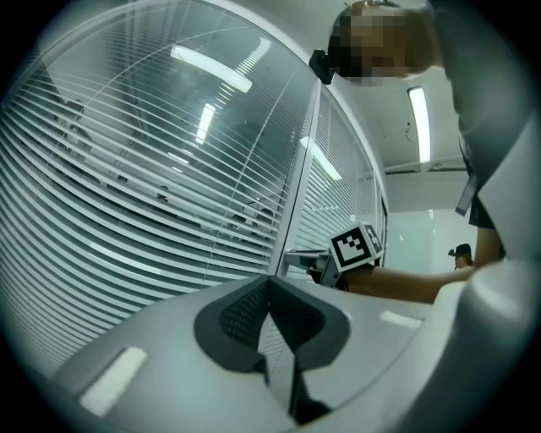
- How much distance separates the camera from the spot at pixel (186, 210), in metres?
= 0.217
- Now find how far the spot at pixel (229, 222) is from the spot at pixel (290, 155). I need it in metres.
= 0.286
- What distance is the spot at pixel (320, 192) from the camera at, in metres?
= 0.470
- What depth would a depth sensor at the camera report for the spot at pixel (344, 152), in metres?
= 0.682
